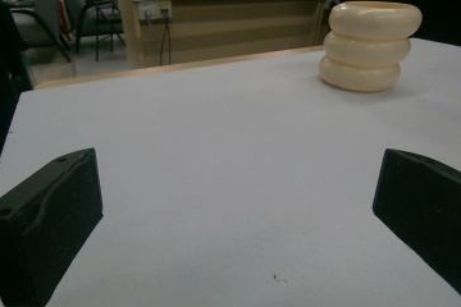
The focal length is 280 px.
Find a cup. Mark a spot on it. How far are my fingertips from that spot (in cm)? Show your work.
Where the fingertips would meet: at (232, 158), depth ≈ 11.2 cm
Cup: at (366, 44), depth ≈ 33.5 cm
Ahead = object depth − fingertip depth = 33.5 − 11.2 = 22.3 cm
Right of the fingertips ≈ 18.4 cm
Down from the fingertips ≈ -13.5 cm
Straight-line distance = √(ahead² + right² + down²) = √(22.3² + 18.4² + (-13.5)²) = 31.9 cm
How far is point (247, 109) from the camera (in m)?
0.33
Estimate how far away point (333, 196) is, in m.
0.20
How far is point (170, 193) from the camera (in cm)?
20.6
